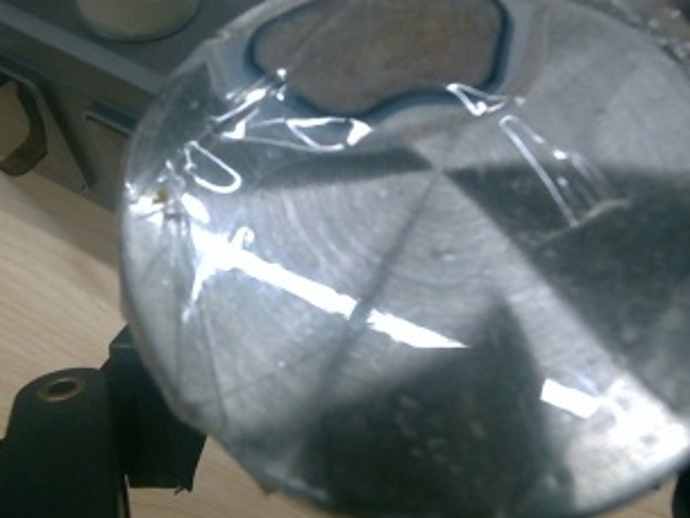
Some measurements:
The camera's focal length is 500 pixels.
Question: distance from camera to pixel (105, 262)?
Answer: 0.294 meters

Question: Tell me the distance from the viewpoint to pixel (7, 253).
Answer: 0.289 meters

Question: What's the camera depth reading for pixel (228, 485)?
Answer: 0.253 meters

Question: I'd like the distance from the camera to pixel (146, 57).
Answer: 0.209 meters

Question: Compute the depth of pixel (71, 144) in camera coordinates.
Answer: 0.225 meters

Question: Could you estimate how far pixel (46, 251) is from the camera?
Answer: 0.293 meters

